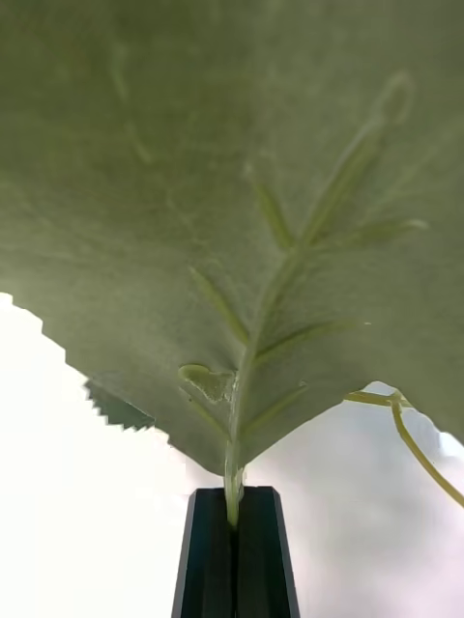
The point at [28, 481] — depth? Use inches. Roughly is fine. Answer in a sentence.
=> The distance from the camera to the point at [28, 481] is 9 in.
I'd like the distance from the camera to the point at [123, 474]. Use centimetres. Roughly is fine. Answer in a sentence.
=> Seen from the camera, the point at [123, 474] lies at a depth of 19 cm.
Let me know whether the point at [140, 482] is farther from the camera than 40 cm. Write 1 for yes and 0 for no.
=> 0
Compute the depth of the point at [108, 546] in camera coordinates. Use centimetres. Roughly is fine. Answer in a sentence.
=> The distance from the camera to the point at [108, 546] is 18 cm.
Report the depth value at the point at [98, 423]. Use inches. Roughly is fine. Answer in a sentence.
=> The camera is separated from the point at [98, 423] by 8 in.
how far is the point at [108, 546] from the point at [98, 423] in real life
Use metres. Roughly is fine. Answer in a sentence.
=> Going straight from the point at [98, 423] to the point at [108, 546] covers 0.06 m.
